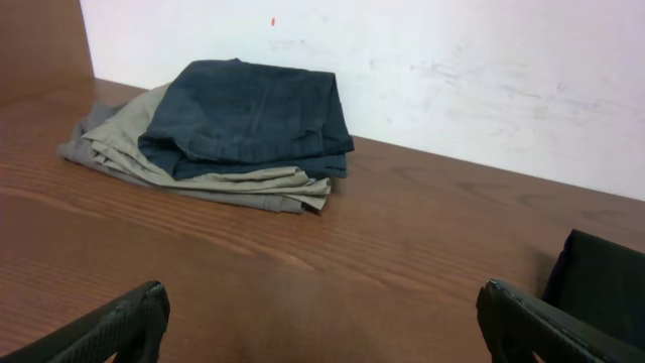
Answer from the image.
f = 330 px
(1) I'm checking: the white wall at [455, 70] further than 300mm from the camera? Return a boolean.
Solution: True
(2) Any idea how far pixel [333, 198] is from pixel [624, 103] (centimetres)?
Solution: 49.4cm
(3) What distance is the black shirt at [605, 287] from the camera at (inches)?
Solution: 11.7in
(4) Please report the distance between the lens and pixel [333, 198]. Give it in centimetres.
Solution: 43.1cm
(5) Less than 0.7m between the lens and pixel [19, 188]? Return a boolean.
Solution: True
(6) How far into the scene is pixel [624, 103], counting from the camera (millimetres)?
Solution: 514mm
